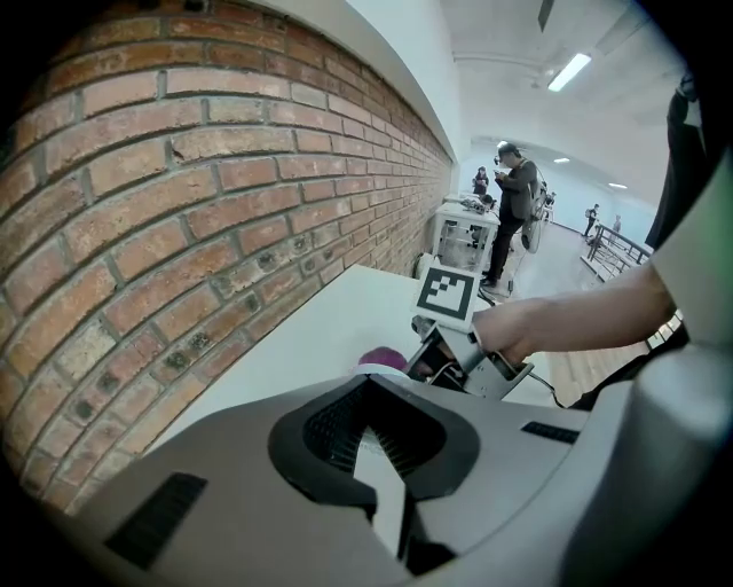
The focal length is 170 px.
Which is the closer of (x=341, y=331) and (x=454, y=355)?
(x=454, y=355)

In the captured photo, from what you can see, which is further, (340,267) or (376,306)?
(340,267)

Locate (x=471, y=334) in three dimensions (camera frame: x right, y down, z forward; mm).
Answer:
(104, 41, 149)

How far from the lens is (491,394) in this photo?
142mm

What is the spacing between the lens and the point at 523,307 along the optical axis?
0.480 feet

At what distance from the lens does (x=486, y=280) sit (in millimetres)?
2024

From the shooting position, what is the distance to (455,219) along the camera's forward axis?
1.49 m

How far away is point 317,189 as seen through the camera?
39.0cm

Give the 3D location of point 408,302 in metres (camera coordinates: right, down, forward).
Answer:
(0.122, 0.028, 0.464)

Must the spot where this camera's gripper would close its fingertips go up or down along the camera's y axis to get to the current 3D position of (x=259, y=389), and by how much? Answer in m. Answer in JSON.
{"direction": "down", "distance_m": 0.129}

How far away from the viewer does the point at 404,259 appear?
4.091 ft

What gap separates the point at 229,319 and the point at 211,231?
0.538ft

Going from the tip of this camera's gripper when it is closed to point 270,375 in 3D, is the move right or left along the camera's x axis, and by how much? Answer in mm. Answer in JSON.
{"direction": "left", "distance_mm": 188}

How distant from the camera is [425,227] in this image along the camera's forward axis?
164.9cm

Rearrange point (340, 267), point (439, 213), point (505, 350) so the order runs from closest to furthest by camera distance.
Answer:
point (505, 350), point (340, 267), point (439, 213)

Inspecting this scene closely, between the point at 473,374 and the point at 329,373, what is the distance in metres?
0.25

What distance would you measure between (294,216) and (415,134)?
105.3cm

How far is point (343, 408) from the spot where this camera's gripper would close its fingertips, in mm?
37

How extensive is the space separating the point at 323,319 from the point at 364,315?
103 mm

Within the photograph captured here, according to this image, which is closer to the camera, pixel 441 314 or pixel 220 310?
pixel 441 314

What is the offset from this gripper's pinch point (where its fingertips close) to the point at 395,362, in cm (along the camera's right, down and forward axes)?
(3.6, 4.4, 11.7)

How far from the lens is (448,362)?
0.541 ft

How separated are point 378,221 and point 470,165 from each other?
152.77 inches

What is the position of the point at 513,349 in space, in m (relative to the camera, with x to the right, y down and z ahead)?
(0.160, 0.061, 0.146)

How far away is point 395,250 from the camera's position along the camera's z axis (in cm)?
101.3

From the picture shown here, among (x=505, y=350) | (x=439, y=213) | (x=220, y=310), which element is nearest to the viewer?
(x=505, y=350)

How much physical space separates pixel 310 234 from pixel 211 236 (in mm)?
234
